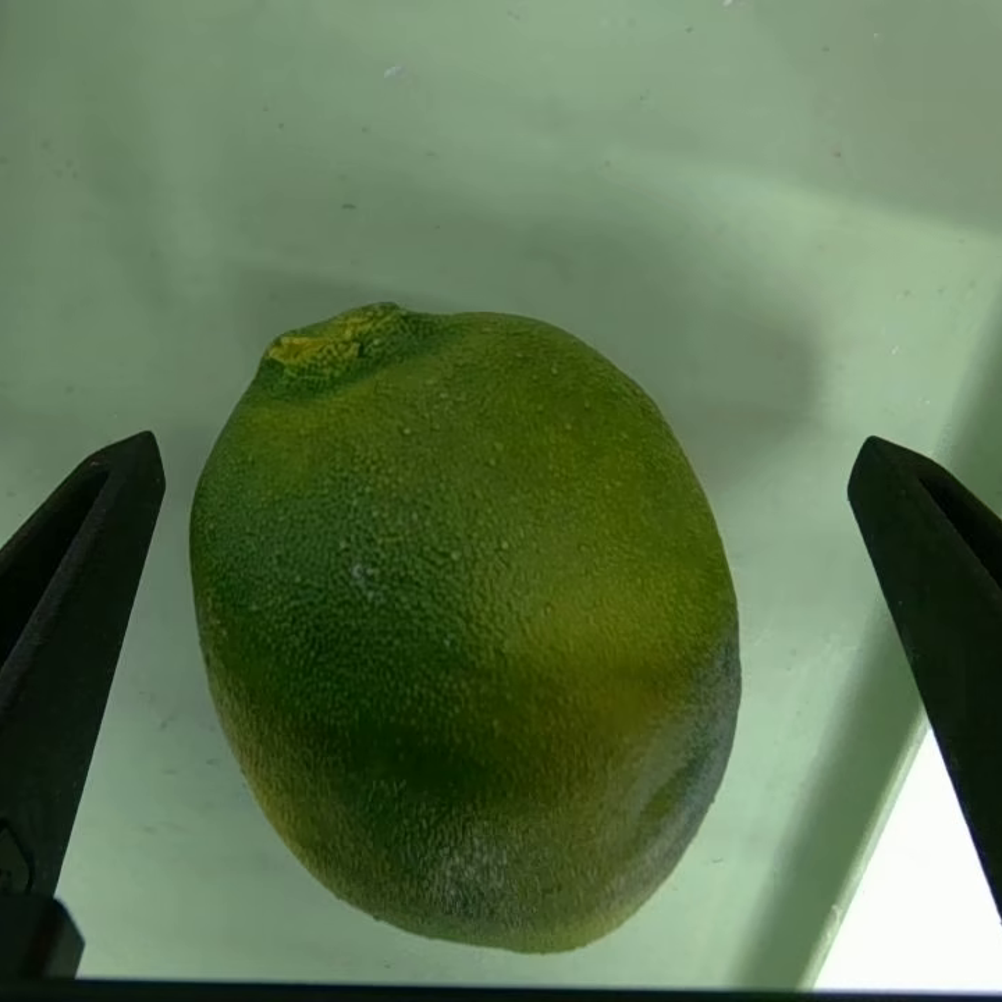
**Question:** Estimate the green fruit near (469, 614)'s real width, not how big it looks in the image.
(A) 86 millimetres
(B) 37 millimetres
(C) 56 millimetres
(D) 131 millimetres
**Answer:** (C)

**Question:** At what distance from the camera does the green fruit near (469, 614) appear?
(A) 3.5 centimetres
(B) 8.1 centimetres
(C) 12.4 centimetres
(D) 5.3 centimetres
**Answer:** (B)

